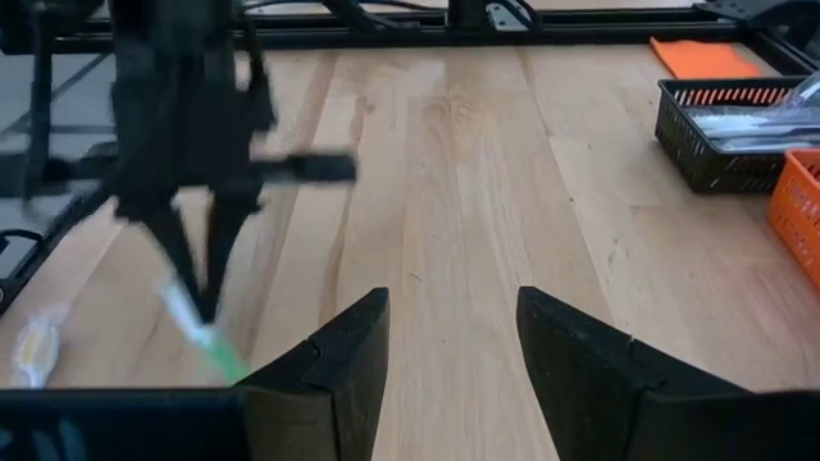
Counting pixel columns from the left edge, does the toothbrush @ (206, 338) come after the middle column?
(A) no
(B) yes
A
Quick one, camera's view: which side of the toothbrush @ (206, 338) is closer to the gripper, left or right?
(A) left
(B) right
B
